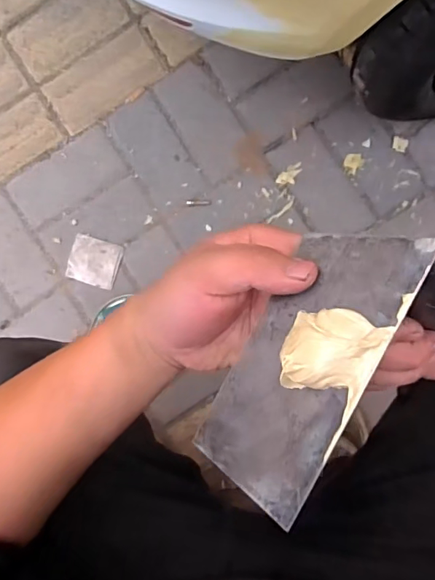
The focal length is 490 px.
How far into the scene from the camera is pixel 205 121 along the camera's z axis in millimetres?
826

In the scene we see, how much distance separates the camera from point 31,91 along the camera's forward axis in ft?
2.664

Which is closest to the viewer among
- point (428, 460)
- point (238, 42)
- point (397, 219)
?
point (428, 460)

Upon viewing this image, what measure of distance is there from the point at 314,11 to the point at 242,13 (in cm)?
5.7

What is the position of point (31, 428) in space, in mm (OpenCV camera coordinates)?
(-122, 91, 315)

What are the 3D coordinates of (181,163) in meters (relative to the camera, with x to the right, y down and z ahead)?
(-0.061, -0.211, 0.826)

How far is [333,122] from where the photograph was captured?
2.696ft

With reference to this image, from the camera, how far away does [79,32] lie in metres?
0.811

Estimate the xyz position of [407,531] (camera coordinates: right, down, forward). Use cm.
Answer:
(15.9, 20.3, 40.4)

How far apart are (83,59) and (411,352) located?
0.753m

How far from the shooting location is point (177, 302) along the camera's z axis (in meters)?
0.263

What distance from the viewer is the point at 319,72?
828 mm

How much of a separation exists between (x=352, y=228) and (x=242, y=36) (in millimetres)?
437

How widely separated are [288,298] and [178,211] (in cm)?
59.4

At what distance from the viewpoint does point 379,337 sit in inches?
8.19

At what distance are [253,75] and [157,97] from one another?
162 mm

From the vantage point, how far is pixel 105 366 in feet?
1.020

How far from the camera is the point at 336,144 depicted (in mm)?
818

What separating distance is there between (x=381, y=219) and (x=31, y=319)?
24.11 inches

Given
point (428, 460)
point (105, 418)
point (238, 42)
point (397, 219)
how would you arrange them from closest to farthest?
point (105, 418), point (428, 460), point (238, 42), point (397, 219)

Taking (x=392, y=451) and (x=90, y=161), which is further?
(x=90, y=161)

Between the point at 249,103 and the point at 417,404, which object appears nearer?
the point at 417,404

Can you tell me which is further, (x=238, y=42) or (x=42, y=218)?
(x=42, y=218)
